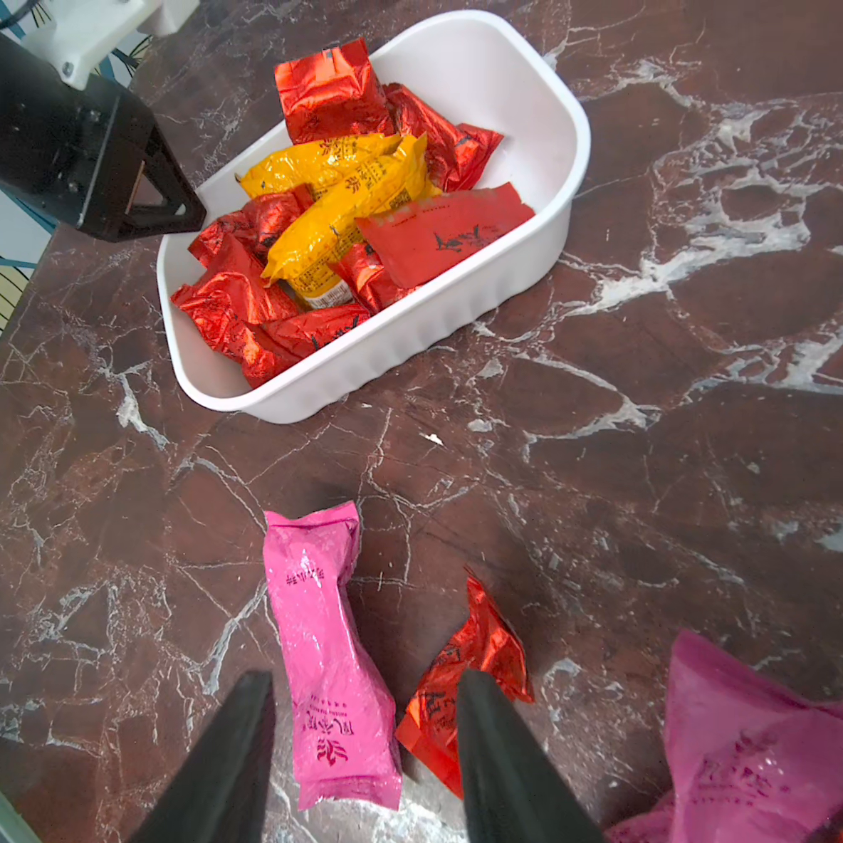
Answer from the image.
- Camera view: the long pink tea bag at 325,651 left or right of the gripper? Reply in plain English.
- Left for the long pink tea bag at 325,651.
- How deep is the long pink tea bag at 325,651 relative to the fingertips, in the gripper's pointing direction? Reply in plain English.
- Around 3.9 inches to go.
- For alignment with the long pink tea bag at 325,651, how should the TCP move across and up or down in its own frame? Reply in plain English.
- It's 0.7 inches left and 4.3 inches down in the gripper's frame.
